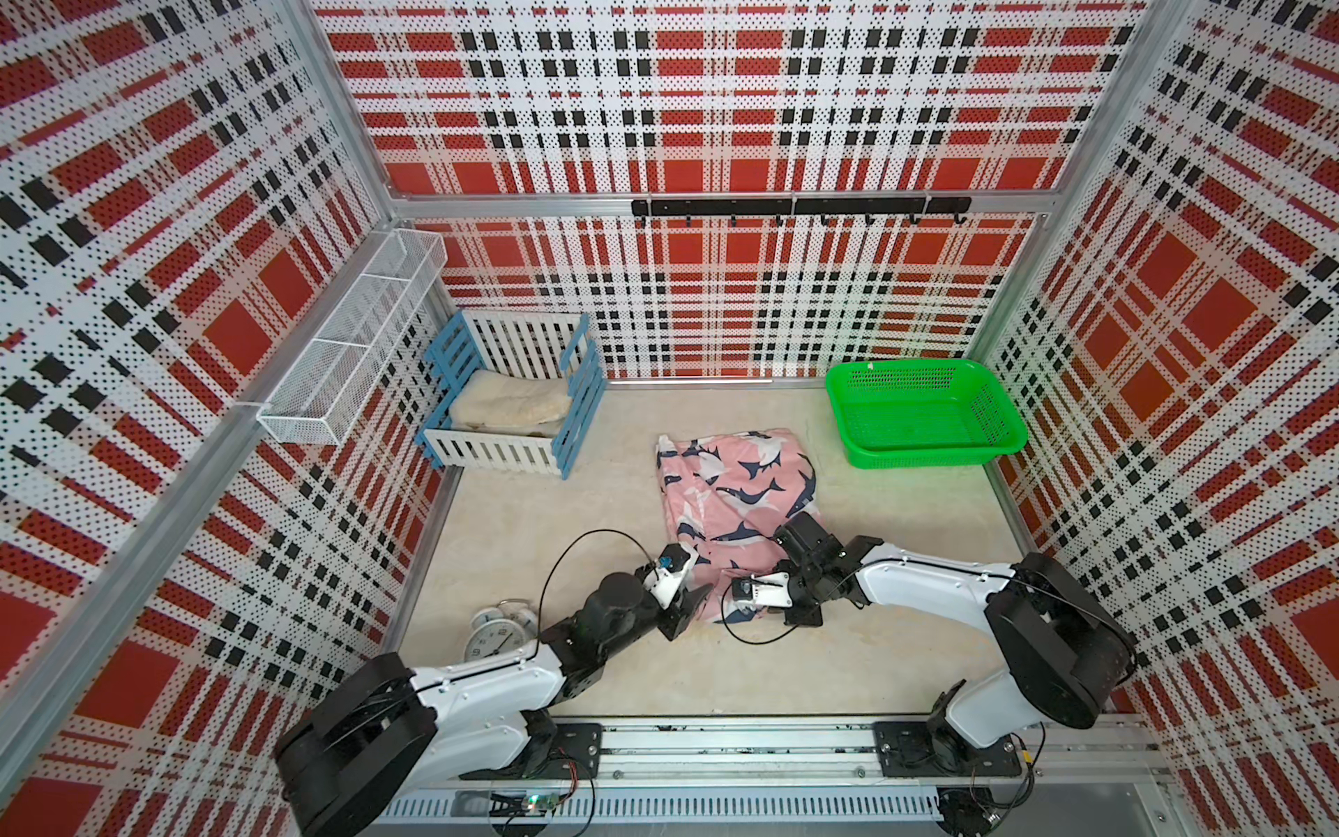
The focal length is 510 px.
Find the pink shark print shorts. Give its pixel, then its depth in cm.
(727, 498), 103.2 cm
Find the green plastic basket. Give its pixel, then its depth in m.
(904, 414), 1.183 m
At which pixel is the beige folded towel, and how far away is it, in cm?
(486, 400), 114.0 cm
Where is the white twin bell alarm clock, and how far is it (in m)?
(501, 629), 0.832 m
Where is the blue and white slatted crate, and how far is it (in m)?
(512, 388), 1.175 m
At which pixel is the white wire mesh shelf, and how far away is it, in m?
(323, 390), 0.705 m
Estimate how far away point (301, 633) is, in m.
0.726
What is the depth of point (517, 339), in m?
1.144
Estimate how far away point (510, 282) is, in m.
1.077
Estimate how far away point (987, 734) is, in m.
0.600
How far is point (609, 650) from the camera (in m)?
0.669
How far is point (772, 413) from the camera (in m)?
1.201
